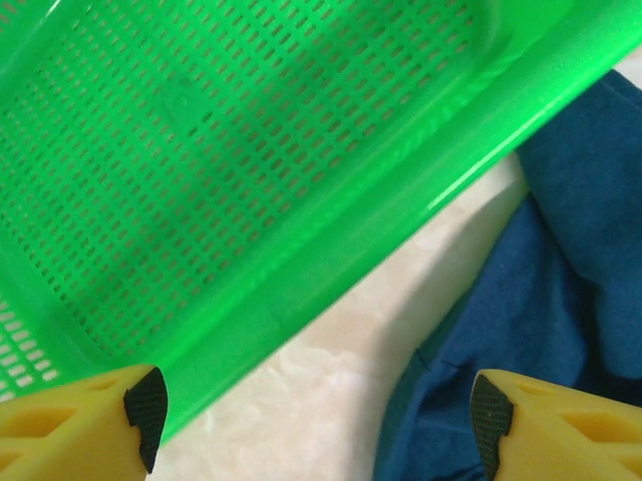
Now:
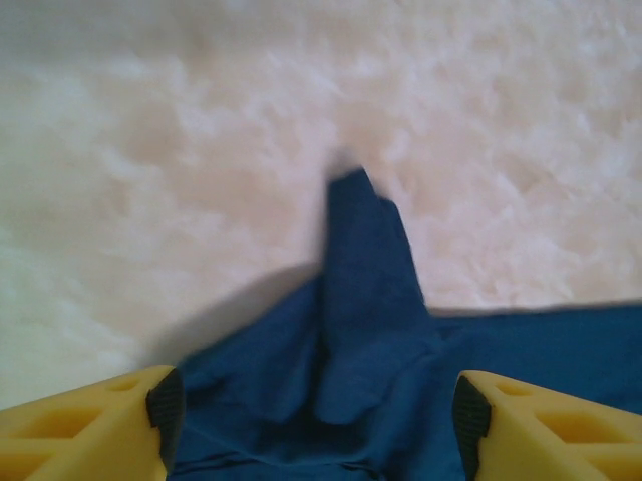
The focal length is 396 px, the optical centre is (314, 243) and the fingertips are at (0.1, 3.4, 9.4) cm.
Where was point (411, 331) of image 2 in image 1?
out of view
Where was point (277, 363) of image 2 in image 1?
[526, 325]
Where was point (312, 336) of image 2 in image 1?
[557, 274]
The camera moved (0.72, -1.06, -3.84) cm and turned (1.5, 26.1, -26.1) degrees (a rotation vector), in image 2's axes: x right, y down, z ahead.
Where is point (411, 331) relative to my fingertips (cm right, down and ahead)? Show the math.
Match in image 1: out of view, so can't triangulate
Estimated depth ≈ 24.1 cm
Right of the camera = (x - centre x) · depth / focal length = (411 - 314) · 24.1 / 396 = 5.9 cm
Down from the camera = (y - centre y) · depth / focal length = (331 - 243) · 24.1 / 396 = 5.4 cm
Offset = (right, down, depth) - fingertips = (5.9, 5.4, 24.1) - (0.1, 3.4, 9.4) = (5.8, 2.0, 14.7) cm
Between the fingers? no
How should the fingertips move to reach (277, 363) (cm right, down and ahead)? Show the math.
Match in image 1: (526, 325)
Lens distortion: small
Corrected for the turn = (526, 325) rotated by (-1.5, -26.1, 26.1) degrees = (282, 366)
Shift in x = 282 - 277 = 5 px, too small to triangulate
Estimated depth ≈ 24.0 cm
Right of the camera = (x - centre x) · depth / focal length = (277 - 314) · 24.0 / 396 = -2.2 cm
Down from the camera = (y - centre y) · depth / focal length = (363 - 243) · 24.0 / 396 = 7.3 cm
Offset = (right, down, depth) - fingertips = (-2.2, 7.3, 24.0) - (0.1, 3.4, 9.4) = (-2.3, 3.9, 14.6) cm
Between the fingers? no
